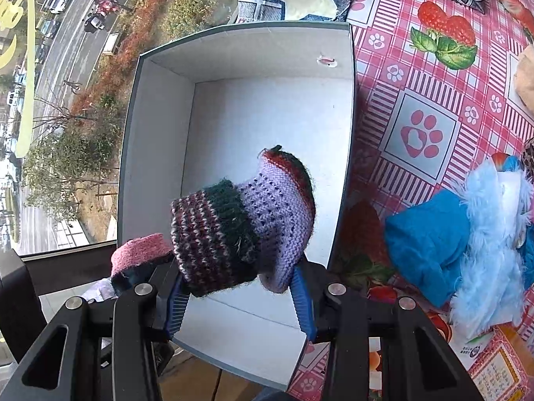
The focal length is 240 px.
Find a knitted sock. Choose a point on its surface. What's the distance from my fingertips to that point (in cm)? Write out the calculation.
Where the fingertips would meet: at (242, 247), depth ≈ 12.9 cm
Knitted sock: at (230, 232), depth ≈ 9.1 cm
Forward = object depth - fingertip depth = 9.1 - 12.9 = -3.8 cm
Right of the fingertips ≈ -0.5 cm
Down from the fingertips ≈ -1.7 cm
Distance = √(forward² + right² + down²) = √((-3.8)² + (-0.5)² + (-1.7)²) = 4.2 cm
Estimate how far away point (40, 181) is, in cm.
258.5
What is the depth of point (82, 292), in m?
0.582
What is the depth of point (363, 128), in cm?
20.8
